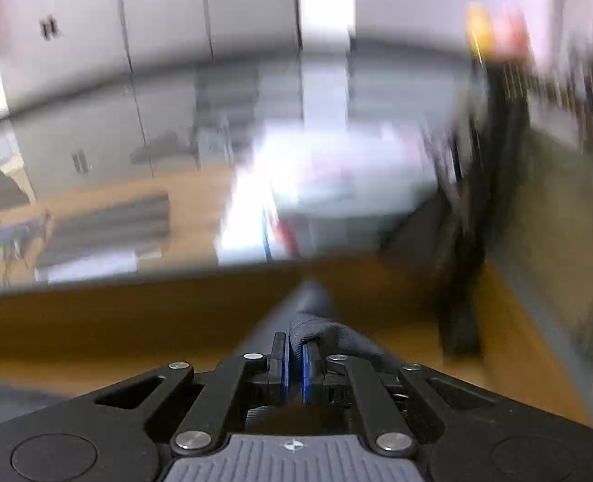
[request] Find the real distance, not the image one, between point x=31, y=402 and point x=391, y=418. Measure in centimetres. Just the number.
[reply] 48.2
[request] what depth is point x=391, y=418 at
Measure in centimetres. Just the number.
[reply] 6.1
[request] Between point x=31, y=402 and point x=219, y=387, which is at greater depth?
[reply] point x=31, y=402
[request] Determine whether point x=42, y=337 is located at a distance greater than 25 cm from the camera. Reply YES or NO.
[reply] YES.
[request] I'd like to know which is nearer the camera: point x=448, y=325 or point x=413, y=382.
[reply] point x=413, y=382
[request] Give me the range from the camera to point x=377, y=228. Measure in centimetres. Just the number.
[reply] 33.0
